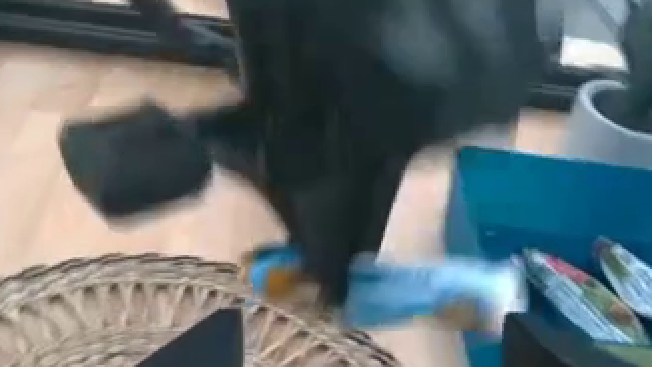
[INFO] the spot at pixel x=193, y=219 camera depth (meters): 0.505
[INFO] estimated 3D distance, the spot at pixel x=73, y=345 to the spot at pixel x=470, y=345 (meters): 0.262
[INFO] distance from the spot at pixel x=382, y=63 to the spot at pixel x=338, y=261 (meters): 0.086
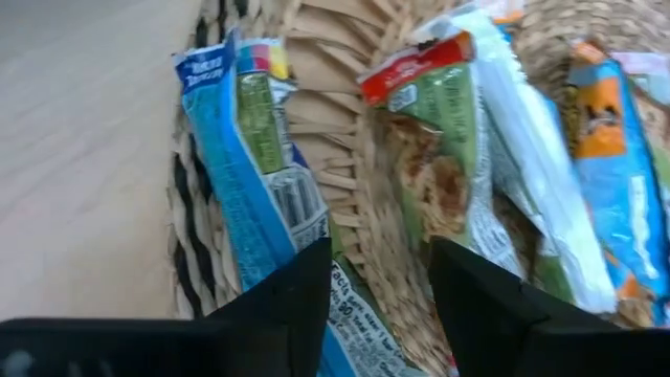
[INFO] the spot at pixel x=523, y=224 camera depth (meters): 0.143
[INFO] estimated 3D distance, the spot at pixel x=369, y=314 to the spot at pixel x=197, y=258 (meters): 0.060
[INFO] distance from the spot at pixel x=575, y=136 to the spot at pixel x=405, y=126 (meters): 0.086
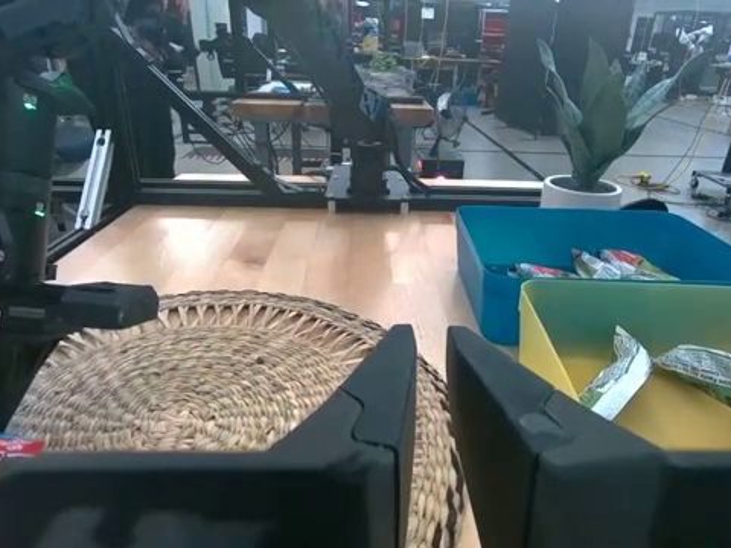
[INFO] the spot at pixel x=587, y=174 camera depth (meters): 0.597
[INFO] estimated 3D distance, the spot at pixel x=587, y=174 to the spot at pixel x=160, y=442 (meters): 0.547
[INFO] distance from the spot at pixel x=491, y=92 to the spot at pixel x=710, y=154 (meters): 2.187
